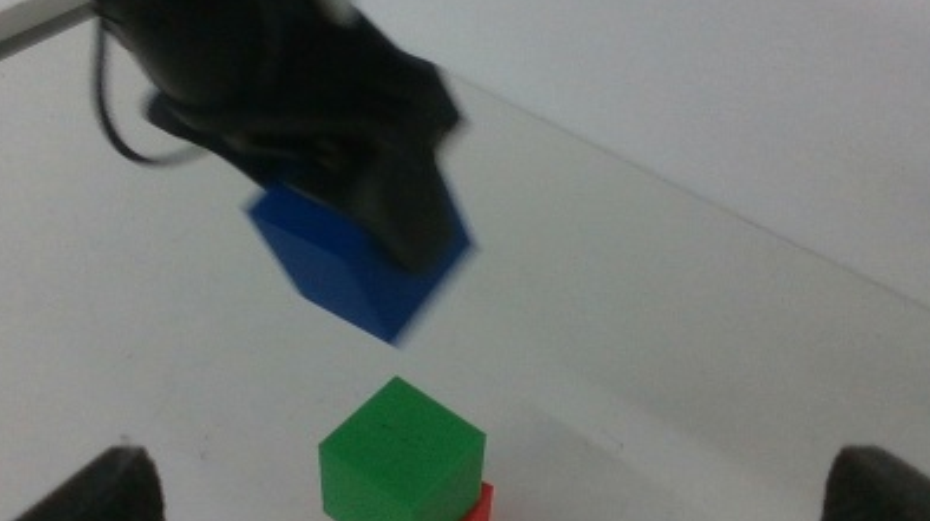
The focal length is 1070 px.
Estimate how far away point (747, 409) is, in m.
0.59
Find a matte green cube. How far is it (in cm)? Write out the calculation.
Location: (402, 456)
Edge pixels: (344, 422), (458, 517)
Size in the image = sqrt((458 - 344)^2 + (517 - 422)^2) = 148 px
Real size: about 6.5 cm
Depth = focal length * real size / size in the image = 1070 * 6.5 / 148 = 47.0 cm
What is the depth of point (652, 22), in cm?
67.1
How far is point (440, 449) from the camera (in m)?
0.44
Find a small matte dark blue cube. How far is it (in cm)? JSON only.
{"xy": [350, 281], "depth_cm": 34.3}
